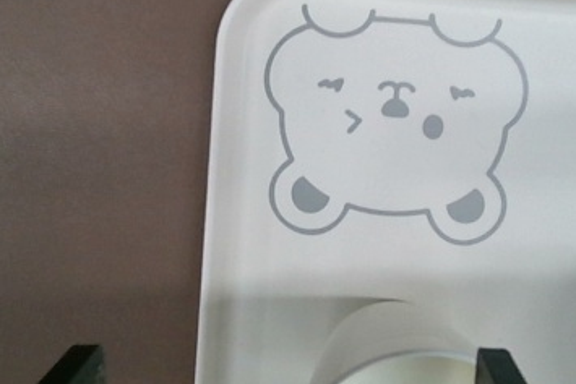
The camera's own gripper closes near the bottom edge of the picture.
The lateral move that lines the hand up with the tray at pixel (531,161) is 9.0 centimeters to the right.
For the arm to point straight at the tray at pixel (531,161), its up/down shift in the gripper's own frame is 4.8 centimeters up.
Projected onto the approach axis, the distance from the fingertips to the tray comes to 9.0 centimeters.
